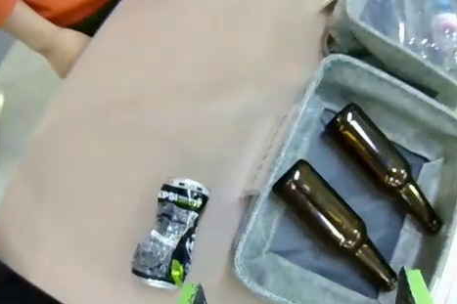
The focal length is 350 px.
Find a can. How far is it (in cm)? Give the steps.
Pixel: (161, 260)
Opposite edges: (154, 285), (189, 178)
Size in pixels = √((189 - 154)² + (285 - 178)²) = 113 px
Physical size ≈ 12.4 cm
Distance from the camera = focal length · physical size / size in pixels = 350 · 12.4 / 113 = 38.4 cm
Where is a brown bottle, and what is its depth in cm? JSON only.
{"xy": [309, 195], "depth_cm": 39.0}
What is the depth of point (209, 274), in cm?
42.6
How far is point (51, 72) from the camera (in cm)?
148.9
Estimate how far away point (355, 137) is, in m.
0.41
